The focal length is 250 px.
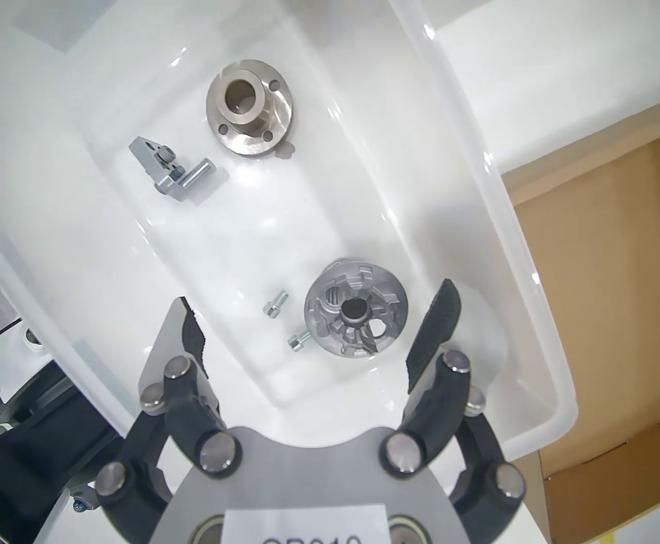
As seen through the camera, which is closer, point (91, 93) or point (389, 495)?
point (389, 495)

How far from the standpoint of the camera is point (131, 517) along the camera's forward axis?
55 millimetres

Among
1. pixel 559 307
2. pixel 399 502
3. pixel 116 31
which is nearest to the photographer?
pixel 399 502

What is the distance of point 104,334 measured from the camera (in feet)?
0.697

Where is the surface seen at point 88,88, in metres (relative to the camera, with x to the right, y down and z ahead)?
(-0.167, -0.130, 0.162)

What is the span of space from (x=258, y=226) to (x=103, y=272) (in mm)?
136

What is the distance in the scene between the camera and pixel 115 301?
20.5 cm

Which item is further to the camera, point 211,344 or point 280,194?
point 211,344

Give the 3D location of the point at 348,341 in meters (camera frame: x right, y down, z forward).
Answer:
(0.017, 0.048, 0.163)

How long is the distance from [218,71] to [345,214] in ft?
0.422

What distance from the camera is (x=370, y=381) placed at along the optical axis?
8.67 inches

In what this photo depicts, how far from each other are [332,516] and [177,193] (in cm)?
18.8

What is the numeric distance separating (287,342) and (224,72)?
20.0 cm

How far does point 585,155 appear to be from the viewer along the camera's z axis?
165mm

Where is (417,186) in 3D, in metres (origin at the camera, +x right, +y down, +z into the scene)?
(0.067, -0.057, 0.171)

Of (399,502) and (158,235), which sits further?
(158,235)

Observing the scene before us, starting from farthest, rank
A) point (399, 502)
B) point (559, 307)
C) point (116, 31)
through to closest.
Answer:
point (559, 307) > point (116, 31) > point (399, 502)

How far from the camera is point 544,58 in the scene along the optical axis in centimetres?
15.4

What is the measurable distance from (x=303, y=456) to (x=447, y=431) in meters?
0.039

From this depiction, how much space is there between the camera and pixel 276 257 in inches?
7.58

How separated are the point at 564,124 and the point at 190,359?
10.71 inches

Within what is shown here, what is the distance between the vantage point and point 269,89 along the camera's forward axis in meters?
0.159

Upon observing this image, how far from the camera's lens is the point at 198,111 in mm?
166
